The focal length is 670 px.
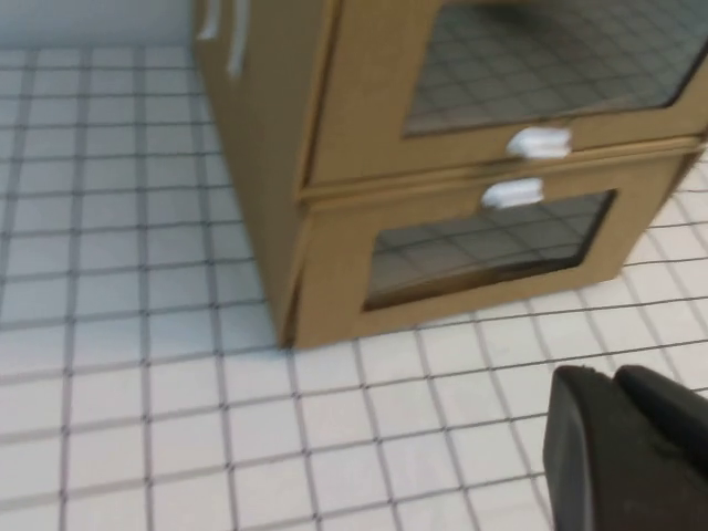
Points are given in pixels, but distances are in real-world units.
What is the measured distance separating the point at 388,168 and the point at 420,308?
14.5cm

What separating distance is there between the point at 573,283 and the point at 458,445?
0.173 m

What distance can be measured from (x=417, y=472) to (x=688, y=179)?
0.414 meters

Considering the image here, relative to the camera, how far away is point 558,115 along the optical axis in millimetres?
386

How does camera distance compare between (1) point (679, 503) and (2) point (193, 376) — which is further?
(2) point (193, 376)

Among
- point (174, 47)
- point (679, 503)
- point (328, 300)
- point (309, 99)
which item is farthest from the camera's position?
point (174, 47)

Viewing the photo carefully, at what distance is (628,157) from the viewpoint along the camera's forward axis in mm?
418

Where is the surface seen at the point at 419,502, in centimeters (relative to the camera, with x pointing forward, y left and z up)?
(41.7, -4.5, -14.2)

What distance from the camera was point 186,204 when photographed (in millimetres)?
532

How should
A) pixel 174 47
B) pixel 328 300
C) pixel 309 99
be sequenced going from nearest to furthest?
1. pixel 309 99
2. pixel 328 300
3. pixel 174 47

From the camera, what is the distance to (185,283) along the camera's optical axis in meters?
0.487

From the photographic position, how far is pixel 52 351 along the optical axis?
44.1 cm

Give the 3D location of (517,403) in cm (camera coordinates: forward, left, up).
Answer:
(46.9, -11.9, -9.0)

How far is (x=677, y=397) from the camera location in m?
0.104

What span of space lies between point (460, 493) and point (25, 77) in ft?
1.634

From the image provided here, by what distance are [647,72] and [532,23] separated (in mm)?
89

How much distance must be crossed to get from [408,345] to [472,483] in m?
0.105

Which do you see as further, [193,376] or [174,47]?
[174,47]

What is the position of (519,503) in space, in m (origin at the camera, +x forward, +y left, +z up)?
(0.427, -0.109, -0.145)

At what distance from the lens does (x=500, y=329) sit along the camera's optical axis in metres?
0.505

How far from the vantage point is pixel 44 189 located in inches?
20.45

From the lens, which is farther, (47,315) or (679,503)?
(47,315)

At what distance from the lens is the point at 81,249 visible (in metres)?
0.491
